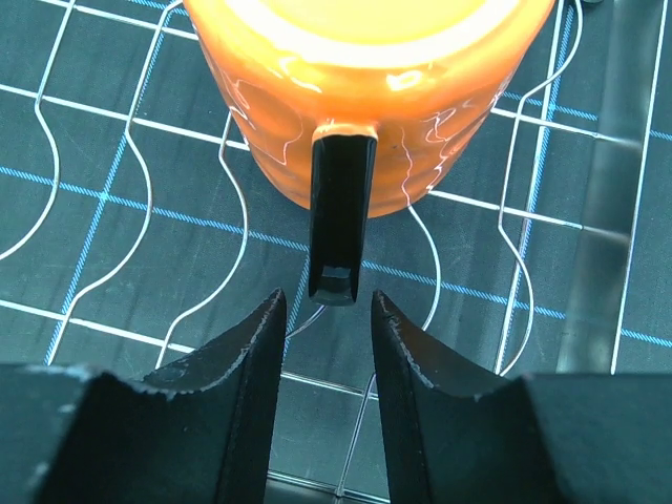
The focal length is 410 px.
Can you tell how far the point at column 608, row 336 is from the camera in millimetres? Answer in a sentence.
The camera is separated from the point at column 608, row 336 by 206 millimeters.
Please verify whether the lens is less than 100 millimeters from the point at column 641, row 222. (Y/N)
N
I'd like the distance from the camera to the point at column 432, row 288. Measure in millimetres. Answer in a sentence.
The estimated depth of the point at column 432, row 288 from the camera is 207 millimeters.
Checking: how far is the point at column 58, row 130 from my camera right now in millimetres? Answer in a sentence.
The point at column 58, row 130 has a depth from the camera of 215 millimeters.
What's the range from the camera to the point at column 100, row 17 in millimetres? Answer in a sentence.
The point at column 100, row 17 appears at a camera distance of 224 millimeters.
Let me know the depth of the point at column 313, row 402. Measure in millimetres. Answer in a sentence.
The point at column 313, row 402 lies at roughly 199 millimeters from the camera.
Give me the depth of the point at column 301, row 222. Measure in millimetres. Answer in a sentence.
The point at column 301, row 222 has a depth from the camera of 210 millimeters.
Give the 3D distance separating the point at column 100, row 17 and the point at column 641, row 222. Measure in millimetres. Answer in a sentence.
The 3D distance between the point at column 100, row 17 and the point at column 641, row 222 comes to 312 millimeters.
